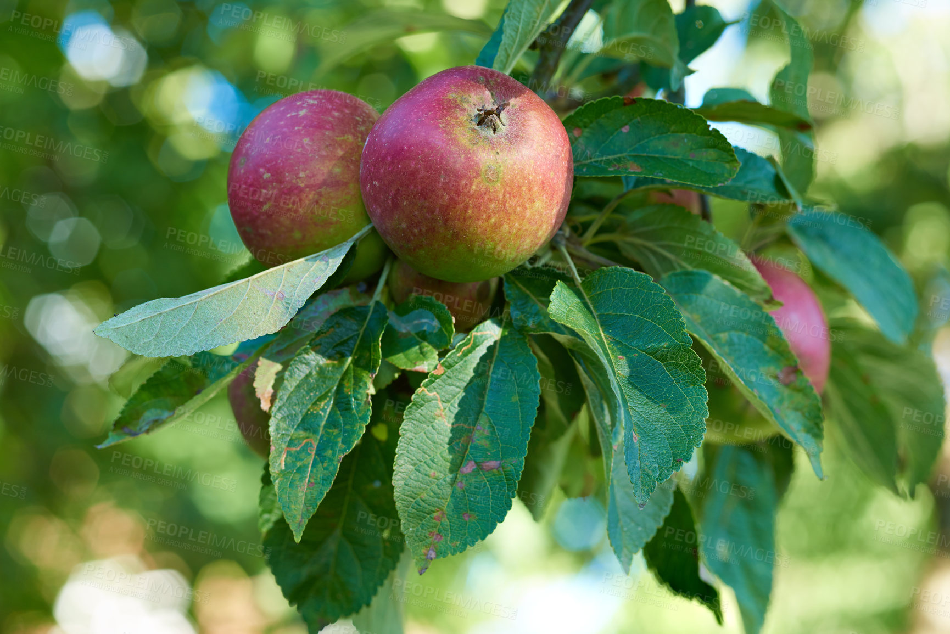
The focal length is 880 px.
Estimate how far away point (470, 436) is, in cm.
30.6
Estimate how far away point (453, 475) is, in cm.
30.0
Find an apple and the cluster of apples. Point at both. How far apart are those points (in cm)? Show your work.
Apple: pixel (467, 175), depth: about 29.5 cm
Cluster of apples: pixel (432, 199), depth: about 29.6 cm
Offset across the image: about 1.4 cm
Depth offset = 29.6 - 29.5 = 0.1 cm
Straight-line distance = sqrt(offset across the image^2 + depth offset^2) = sqrt(1.4^2 + 0.1^2) = 1.4 cm
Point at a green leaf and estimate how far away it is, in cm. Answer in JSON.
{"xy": [222, 309], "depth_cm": 29.1}
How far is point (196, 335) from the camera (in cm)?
28.3
